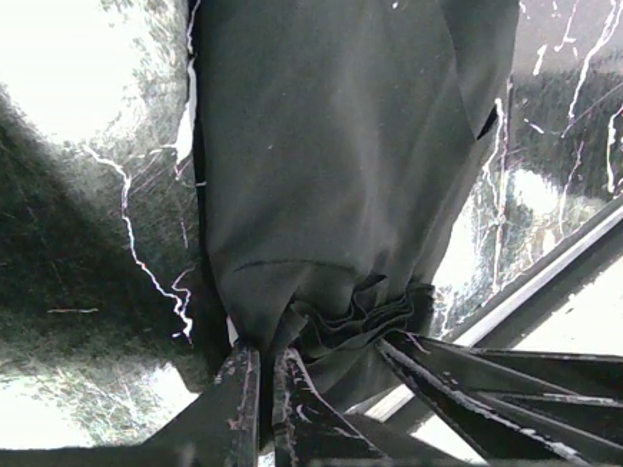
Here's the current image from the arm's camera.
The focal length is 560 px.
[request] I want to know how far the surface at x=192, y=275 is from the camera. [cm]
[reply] 12.8 cm
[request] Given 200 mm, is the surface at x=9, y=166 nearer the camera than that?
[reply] yes
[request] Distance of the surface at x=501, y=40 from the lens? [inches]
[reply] 6.0 in
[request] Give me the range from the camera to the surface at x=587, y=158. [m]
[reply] 0.223 m
